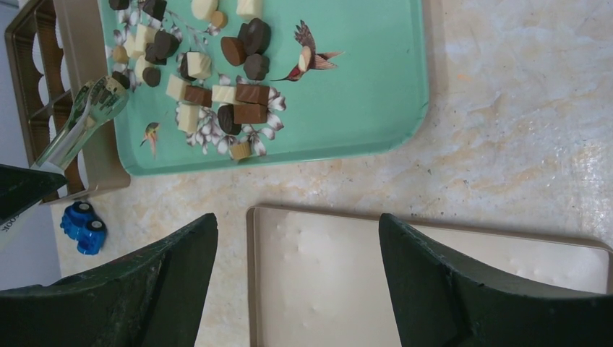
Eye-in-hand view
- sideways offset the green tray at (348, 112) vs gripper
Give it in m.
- Approximately 0.044 m right.
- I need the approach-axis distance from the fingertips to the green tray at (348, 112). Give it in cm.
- It's 15.6 cm.
